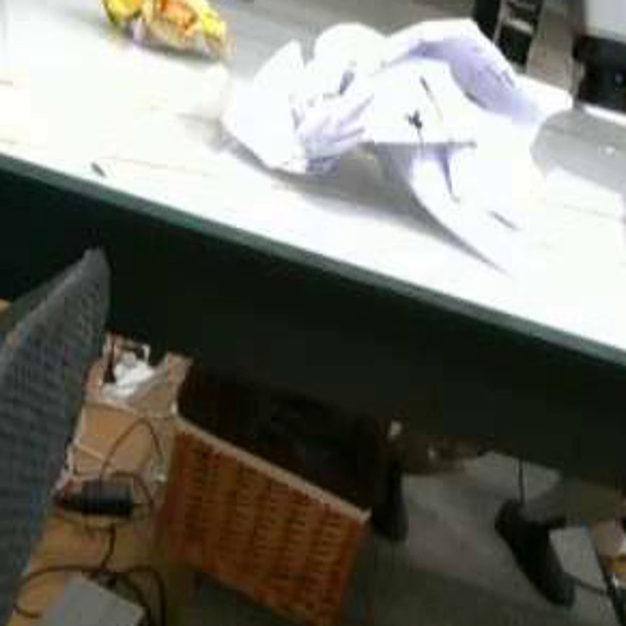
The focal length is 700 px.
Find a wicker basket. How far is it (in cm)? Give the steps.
Position in the image: (242, 519)
Opposite edges: (167, 484), (348, 575)
Apparent size = √((348 − 167)² + (575 − 484)²) = 203 px
Real size ≈ 29.4 cm
Depth = focal length × real size / apparent size = 700 × 29.4 / 203 = 101.4 cm
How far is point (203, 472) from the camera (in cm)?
103.5
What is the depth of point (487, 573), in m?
1.31
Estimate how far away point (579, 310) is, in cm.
26.3
